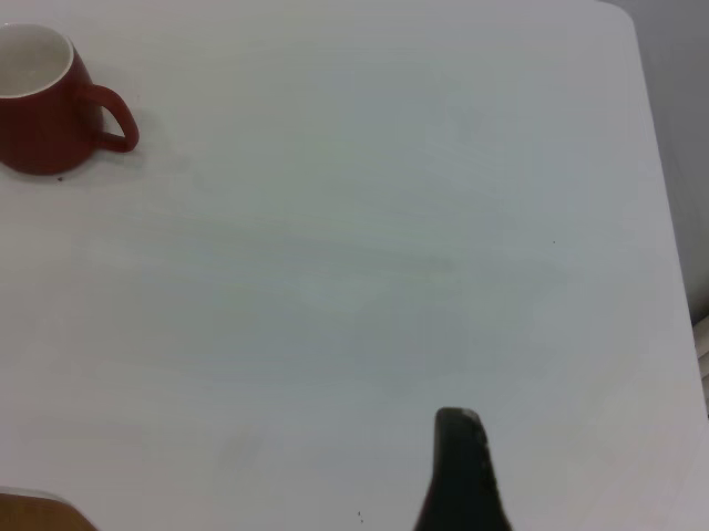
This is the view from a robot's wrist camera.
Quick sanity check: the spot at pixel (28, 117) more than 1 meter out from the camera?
No
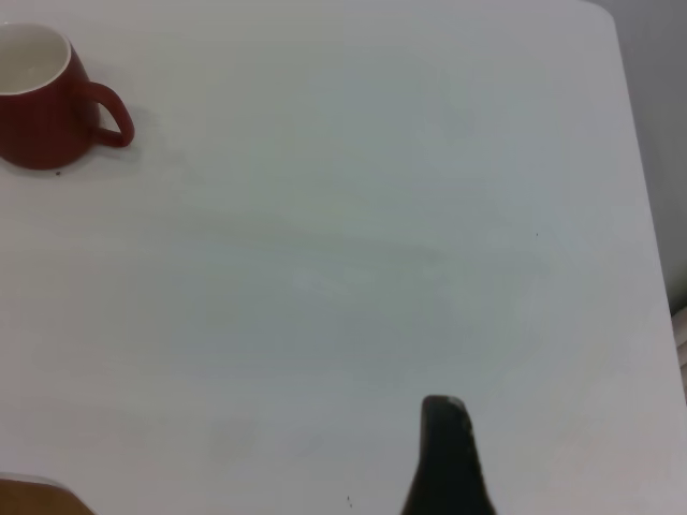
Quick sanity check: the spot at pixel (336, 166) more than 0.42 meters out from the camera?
Yes
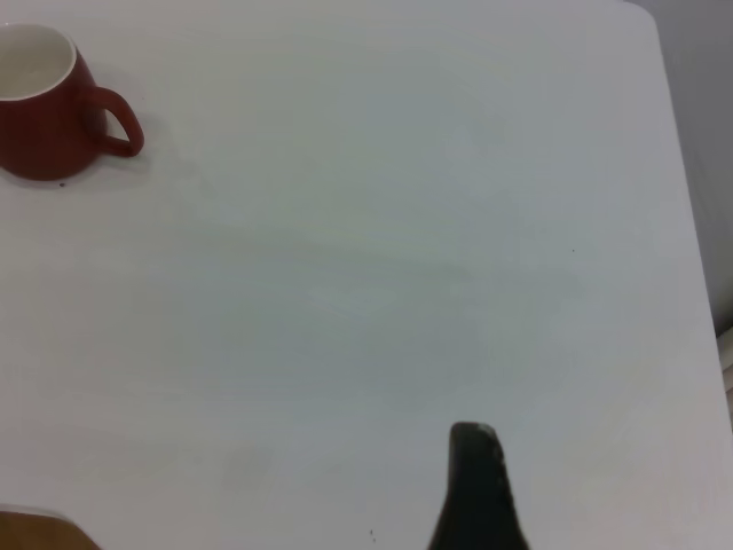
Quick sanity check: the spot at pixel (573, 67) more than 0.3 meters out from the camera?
Yes
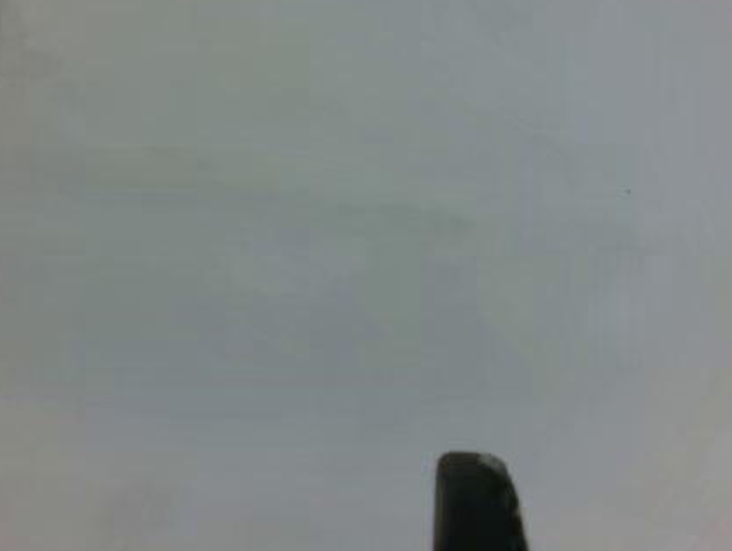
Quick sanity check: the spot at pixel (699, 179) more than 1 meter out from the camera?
No
